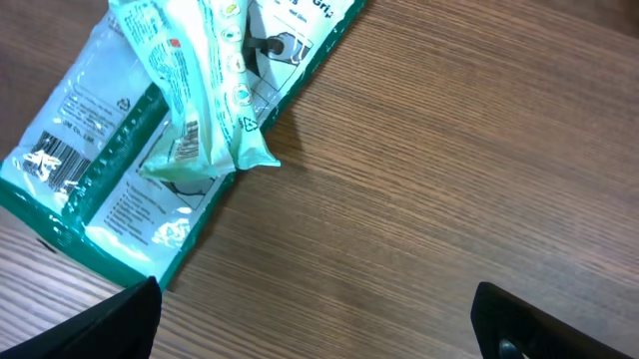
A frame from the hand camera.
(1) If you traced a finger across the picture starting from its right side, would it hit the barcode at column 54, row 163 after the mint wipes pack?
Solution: yes
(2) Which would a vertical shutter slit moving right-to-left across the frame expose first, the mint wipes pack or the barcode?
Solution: the mint wipes pack
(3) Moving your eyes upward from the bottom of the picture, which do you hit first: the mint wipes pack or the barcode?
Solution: the barcode
